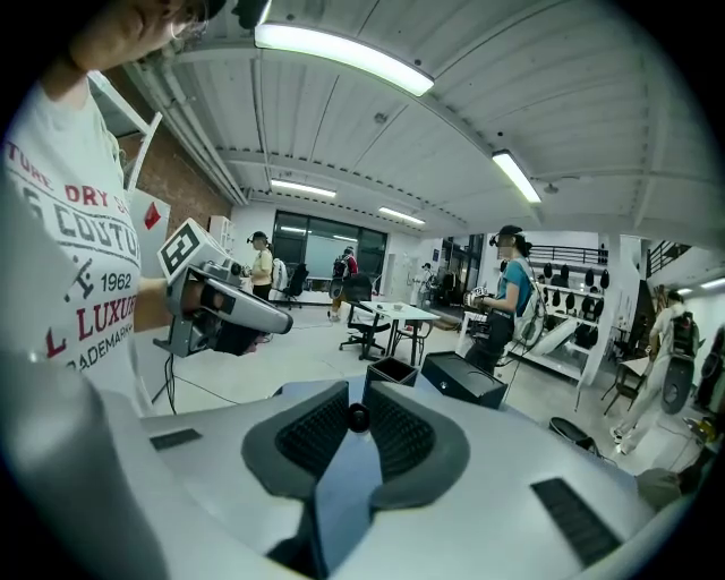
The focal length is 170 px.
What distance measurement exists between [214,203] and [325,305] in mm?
3577

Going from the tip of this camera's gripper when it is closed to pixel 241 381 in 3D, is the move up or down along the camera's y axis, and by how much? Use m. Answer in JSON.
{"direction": "down", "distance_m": 0.750}

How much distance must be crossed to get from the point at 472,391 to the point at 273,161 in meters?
3.390

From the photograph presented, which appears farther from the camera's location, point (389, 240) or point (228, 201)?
point (389, 240)

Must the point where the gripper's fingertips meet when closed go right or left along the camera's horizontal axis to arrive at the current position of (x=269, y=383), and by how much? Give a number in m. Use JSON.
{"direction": "left", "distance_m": 0.869}

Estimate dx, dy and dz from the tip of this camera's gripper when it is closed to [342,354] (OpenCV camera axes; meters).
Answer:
(-0.253, 0.740, 2.127)

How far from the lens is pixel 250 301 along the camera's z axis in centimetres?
16.1

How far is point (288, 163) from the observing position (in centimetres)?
219.7

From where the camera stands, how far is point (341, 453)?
25.9 cm

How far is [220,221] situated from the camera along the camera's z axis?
244.0 cm

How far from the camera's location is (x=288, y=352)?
2.002 meters

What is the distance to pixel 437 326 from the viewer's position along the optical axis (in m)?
4.106

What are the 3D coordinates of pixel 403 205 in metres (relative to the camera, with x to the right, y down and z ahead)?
(0.976, -2.095, 3.637)

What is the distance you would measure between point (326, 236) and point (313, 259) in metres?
0.762

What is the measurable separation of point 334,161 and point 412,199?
175.3 centimetres

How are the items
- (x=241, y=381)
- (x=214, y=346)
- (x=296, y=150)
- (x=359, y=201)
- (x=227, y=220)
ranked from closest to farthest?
1. (x=214, y=346)
2. (x=241, y=381)
3. (x=296, y=150)
4. (x=227, y=220)
5. (x=359, y=201)

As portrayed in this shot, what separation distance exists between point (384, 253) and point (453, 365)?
190.60 inches

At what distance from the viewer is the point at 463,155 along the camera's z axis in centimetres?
167.3

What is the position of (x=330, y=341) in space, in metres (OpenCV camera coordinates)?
(-0.488, 0.710, 2.553)

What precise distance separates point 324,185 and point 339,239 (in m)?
1.697

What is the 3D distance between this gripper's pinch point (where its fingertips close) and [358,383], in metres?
0.440

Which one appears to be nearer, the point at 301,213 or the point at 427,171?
the point at 427,171

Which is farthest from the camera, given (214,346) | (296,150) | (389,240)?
(389,240)

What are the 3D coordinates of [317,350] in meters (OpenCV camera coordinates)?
(-0.597, 0.746, 2.210)

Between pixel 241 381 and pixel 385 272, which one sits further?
pixel 385 272

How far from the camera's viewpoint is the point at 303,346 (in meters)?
2.258

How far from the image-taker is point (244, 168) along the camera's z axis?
7.617 feet
